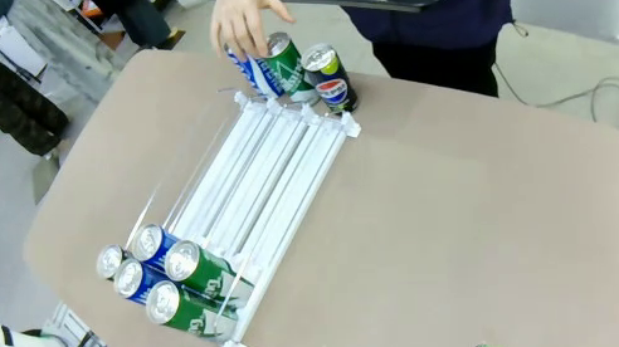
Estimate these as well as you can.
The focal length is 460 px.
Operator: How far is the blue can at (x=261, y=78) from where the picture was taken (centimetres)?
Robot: 72.6
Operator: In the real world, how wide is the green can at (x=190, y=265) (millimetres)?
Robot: 50
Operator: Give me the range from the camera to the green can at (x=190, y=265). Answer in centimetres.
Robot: 50.7
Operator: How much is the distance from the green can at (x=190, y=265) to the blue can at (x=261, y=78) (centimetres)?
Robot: 36.1
